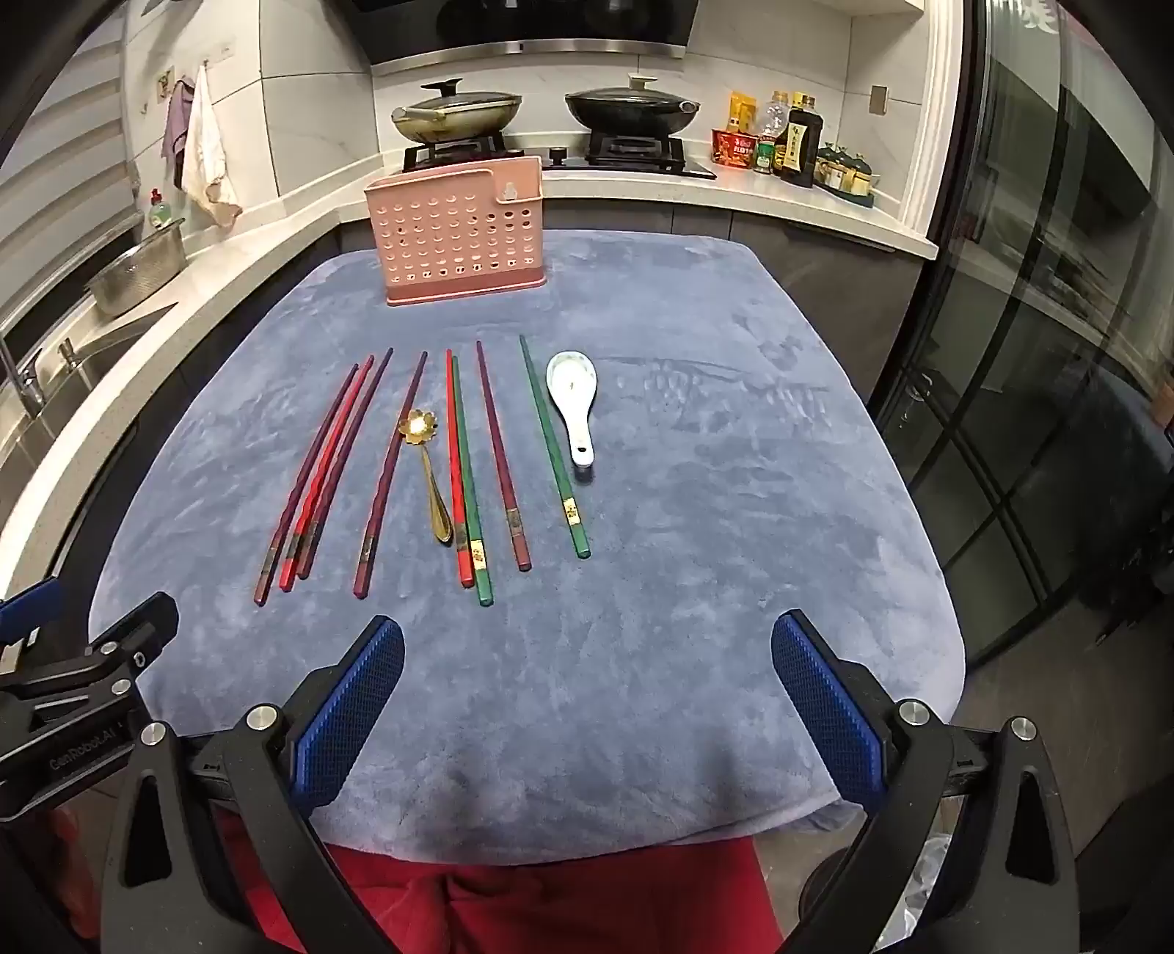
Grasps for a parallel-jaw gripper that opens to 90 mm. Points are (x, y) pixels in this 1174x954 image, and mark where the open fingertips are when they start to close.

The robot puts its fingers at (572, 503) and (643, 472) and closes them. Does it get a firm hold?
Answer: No

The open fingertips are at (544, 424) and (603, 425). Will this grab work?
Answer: Yes

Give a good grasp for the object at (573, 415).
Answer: [[538, 415], [609, 416]]

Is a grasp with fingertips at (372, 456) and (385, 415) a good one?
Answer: No

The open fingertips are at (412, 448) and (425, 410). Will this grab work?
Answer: Yes

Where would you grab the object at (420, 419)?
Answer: [[405, 462], [429, 398]]

